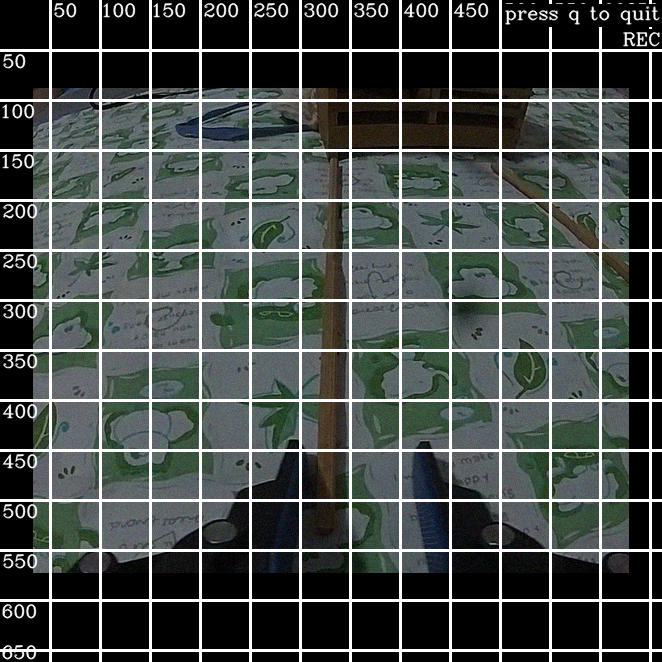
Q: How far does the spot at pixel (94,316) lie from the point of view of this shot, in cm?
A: 16.6 centimeters
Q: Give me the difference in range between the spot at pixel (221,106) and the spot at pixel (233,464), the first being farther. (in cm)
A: 21.3 centimeters
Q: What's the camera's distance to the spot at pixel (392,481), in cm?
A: 12.1 centimeters
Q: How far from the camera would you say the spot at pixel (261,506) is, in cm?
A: 8.6 centimeters
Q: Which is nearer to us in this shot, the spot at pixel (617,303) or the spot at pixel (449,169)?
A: The spot at pixel (617,303)
